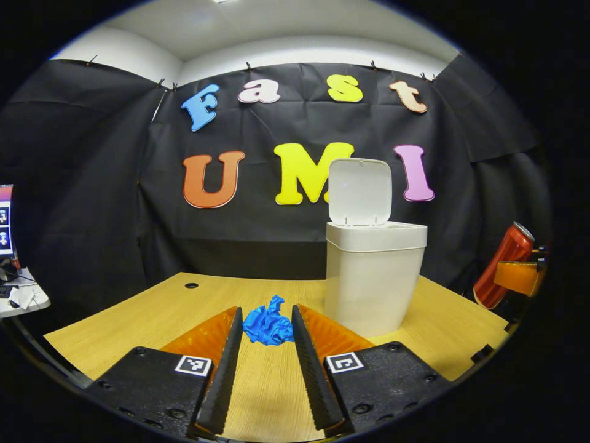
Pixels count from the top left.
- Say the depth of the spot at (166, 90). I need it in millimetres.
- 773 mm
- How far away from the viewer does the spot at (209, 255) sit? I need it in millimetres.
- 757 mm
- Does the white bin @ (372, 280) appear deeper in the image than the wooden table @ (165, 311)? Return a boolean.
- False
